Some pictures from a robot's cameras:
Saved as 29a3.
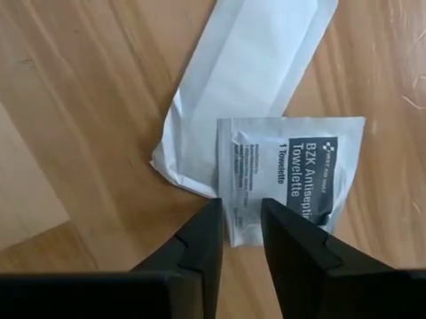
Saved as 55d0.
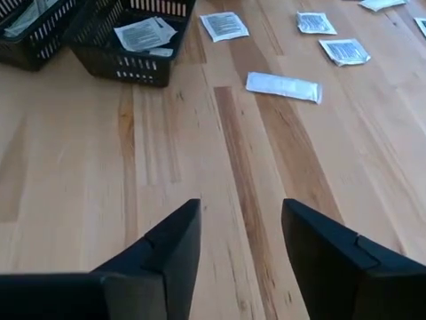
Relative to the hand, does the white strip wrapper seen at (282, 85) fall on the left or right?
right
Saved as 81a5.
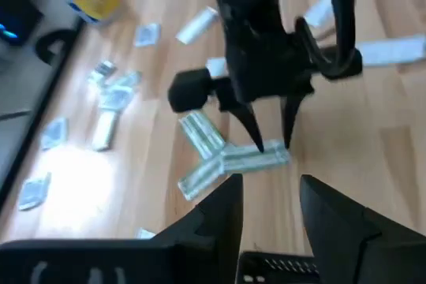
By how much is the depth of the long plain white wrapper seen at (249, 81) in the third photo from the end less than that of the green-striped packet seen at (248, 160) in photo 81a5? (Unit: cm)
22 cm
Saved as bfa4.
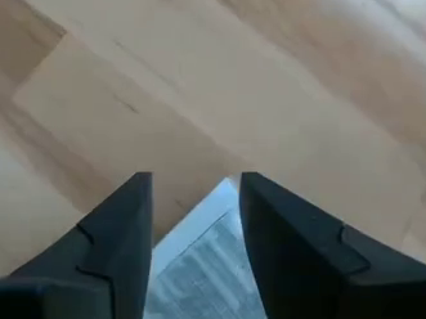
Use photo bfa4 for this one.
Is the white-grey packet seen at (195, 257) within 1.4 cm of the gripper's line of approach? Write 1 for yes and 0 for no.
0
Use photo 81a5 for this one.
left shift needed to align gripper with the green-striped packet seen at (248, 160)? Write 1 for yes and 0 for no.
1
